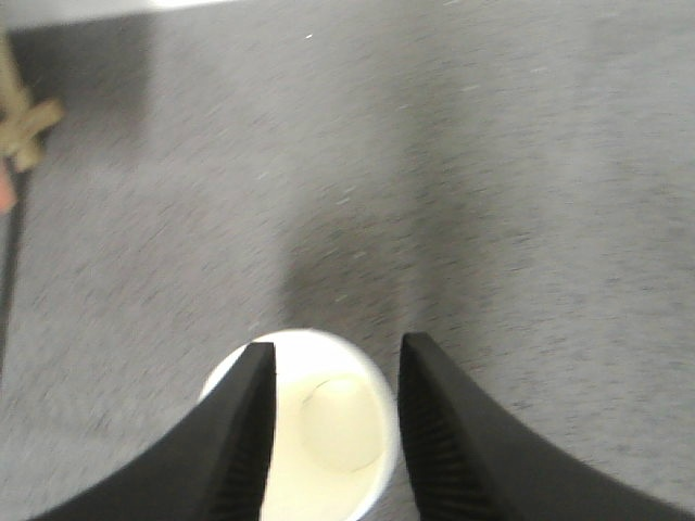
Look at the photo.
Q: In the actual world, the spot at (215, 64) is how far from the spot at (652, 113) in m? Roughly is fine. Use a full sentence.
A: As the crow flies, the spot at (215, 64) to the spot at (652, 113) is 0.35 m.
Q: Please verify whether the lens is less than 0.21 m from the spot at (269, 86).
A: no
Q: depth of the spot at (215, 64)
Report lengths in m. Roughly is fine. Use a full sentence.
A: The camera sees the spot at (215, 64) at a depth of 0.48 m.
Q: Give an estimate of the distance between the spot at (429, 395) and the spot at (163, 303). Report lengths in m. Roughly is fine. Use a full sentence.
A: Taking depth into account, the spot at (429, 395) and the spot at (163, 303) are 0.35 m apart.
Q: Between the spot at (269, 86) and the spot at (166, 431), what's the distance in m? Roughly is fine. Use a full sentence.
A: The vector from the spot at (269, 86) to the spot at (166, 431) has a length of 0.29 m.
Q: farther from camera: the spot at (97, 168) or the spot at (166, 431)? Use a full sentence.
A: Of the spot at (97, 168) and the spot at (166, 431), the more remote from the camera is the spot at (97, 168).
Q: What's the distance to the spot at (429, 395) from the camera position in m? Roughly is fine. Use a full sentence.
A: The distance between the lens and the spot at (429, 395) is 0.10 m.
Q: i need the depth for the spot at (652, 113)
Report lengths in m. Roughly is fine. Use a full sentence.
A: The camera sees the spot at (652, 113) at a depth of 0.38 m.
